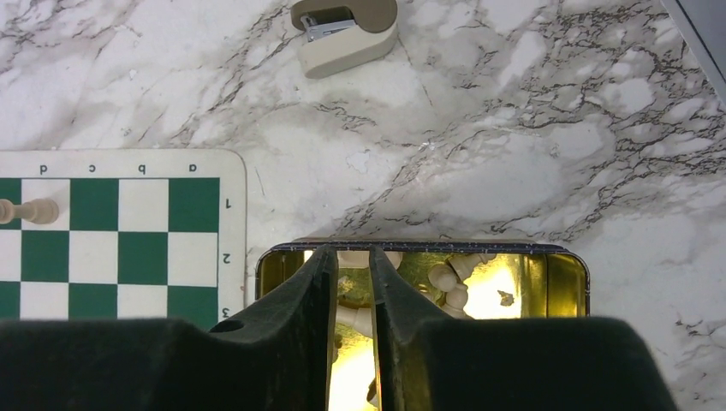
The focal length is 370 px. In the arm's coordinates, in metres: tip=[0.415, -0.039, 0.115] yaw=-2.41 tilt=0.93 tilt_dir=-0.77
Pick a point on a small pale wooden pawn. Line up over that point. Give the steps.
Small pale wooden pawn: at (36, 211)
Spot straight below the gripper: (372, 243)
Offset right in the picture ≈ -0.227 m
Offset up in the picture ≈ 0.024 m
Picture right, in the arm's axes = (cos(yaw), sin(yaw)) = (cos(-2.41), sin(-2.41)) = (-0.744, -0.668)
Picture up, in the arm's axes = (-sin(yaw), cos(yaw)) = (0.668, -0.744)
Move = offset right × picture right + offset up × picture up = -0.227 × (-0.744, -0.668) + 0.024 × (0.668, -0.744) = (0.185, 0.134) m
Target = tip + move = (0.415, -0.039) + (0.185, 0.134) = (0.600, 0.095) m
Distance to move = √(0.185² + 0.134²) = 0.228 m
Lined up before the move (within 0.02 m)? 0.228 ≥ 0.02, so no
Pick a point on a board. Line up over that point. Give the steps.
Board: at (137, 256)
Spot straight below the gripper: (372, 243)
Offset right in the picture ≈ -0.164 m
Offset up in the picture ≈ -0.007 m
Picture right, in the arm's axes = (cos(yaw), sin(yaw)) = (cos(-2.41), sin(-2.41)) = (-0.744, -0.668)
Picture up, in the arm's axes = (-sin(yaw), cos(yaw)) = (0.668, -0.744)
Move = offset right × picture right + offset up × picture up = -0.164 × (-0.744, -0.668) + (-0.007) × (0.668, -0.744) = (0.117, 0.115) m
Target = tip + move = (0.415, -0.039) + (0.117, 0.115) = (0.532, 0.076) m
Distance to move = √(0.117² + 0.115²) = 0.164 m
Lined up before the move (within 0.02 m)? 0.164 ≥ 0.02, so no
